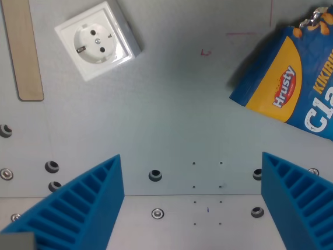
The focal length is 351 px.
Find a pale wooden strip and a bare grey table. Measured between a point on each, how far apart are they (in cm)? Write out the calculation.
Pale wooden strip: at (24, 48), depth: about 50.3 cm
Bare grey table: at (187, 110), depth: about 55.2 cm
Offset across the image: about 24.3 cm
Depth offset = 55.2 - 50.3 = 4.9 cm
Total distance = sqrt(offset across the image^2 + depth offset^2) = sqrt(24.3^2 + 4.9^2) = 24.8 cm
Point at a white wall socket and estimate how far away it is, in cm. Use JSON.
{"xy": [97, 39], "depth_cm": 46.0}
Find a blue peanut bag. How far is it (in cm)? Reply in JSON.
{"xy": [318, 80], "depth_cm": 49.8}
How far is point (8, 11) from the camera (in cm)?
48.1
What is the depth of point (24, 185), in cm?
60.5
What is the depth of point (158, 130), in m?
0.567
